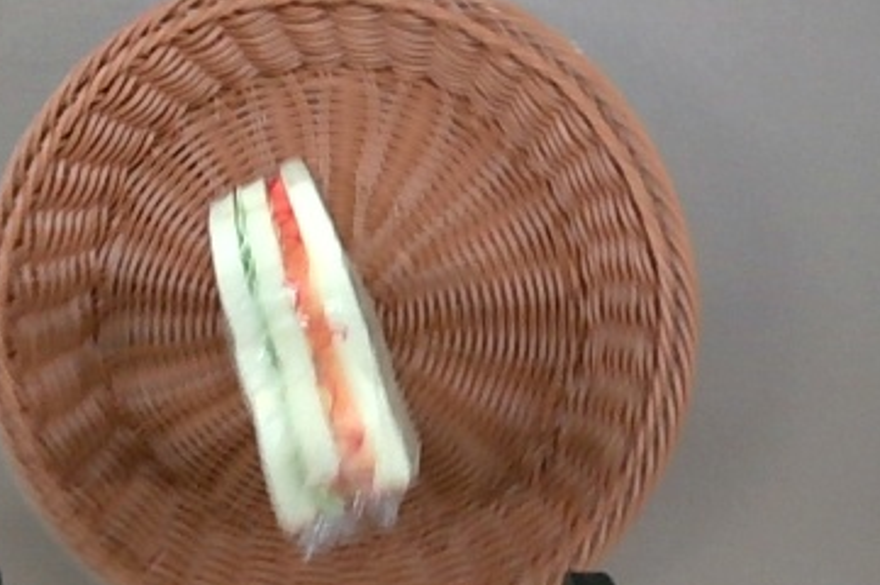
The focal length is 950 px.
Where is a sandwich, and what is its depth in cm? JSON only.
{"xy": [310, 364], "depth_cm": 34.1}
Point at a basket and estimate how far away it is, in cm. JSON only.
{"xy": [549, 210], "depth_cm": 41.6}
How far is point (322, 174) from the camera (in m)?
0.408
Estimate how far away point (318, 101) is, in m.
0.408
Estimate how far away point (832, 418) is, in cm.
44.2
